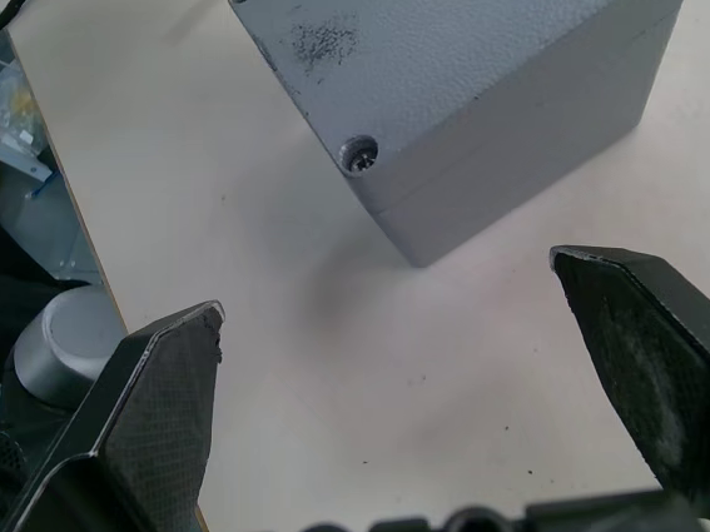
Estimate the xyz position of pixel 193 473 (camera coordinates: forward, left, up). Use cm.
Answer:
(7.9, 2.6, -3.4)

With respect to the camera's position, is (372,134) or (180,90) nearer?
(372,134)

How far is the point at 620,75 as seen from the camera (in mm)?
108

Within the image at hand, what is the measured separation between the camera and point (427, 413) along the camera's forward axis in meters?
0.126

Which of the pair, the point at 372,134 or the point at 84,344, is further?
the point at 84,344

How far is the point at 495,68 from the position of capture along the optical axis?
0.091 m

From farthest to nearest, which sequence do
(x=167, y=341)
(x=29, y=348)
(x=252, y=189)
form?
(x=29, y=348), (x=252, y=189), (x=167, y=341)

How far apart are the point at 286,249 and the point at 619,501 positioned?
0.398ft

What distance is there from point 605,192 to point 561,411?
0.061m

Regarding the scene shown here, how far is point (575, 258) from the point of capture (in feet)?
0.308

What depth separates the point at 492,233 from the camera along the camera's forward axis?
0.139 meters

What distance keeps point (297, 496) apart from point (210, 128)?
134 millimetres

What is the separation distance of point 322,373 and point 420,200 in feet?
0.193

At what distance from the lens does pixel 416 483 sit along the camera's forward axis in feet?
0.393

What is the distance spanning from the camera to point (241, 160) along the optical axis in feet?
0.575

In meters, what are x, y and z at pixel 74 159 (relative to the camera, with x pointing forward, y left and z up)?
(0.201, 0.118, 0.045)

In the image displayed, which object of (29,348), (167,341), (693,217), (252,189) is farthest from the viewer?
(29,348)

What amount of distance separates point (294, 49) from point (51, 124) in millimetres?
162

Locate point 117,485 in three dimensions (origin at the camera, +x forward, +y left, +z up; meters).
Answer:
(0.060, 0.030, -0.028)

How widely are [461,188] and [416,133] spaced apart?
0.088 feet

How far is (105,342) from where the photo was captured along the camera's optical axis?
12.73 inches

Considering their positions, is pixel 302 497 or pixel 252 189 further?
pixel 252 189

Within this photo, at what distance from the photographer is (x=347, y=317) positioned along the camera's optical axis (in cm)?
14.2
